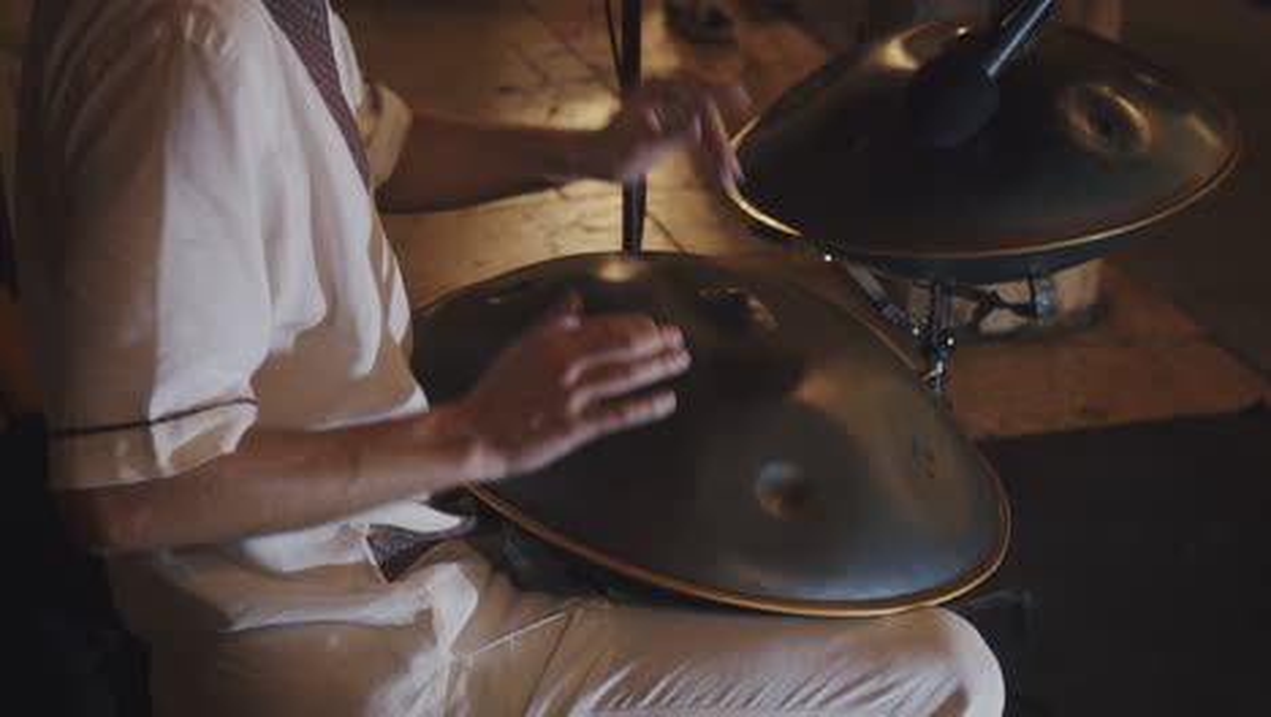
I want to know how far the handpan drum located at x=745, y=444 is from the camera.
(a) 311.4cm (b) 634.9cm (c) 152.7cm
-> (c)
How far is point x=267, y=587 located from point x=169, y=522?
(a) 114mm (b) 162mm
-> (b)
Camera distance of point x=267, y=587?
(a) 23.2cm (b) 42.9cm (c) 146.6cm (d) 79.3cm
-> (c)
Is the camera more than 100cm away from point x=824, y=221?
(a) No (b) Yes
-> (b)
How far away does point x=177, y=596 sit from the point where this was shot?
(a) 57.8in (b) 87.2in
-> (a)
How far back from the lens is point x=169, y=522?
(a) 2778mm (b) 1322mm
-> (b)
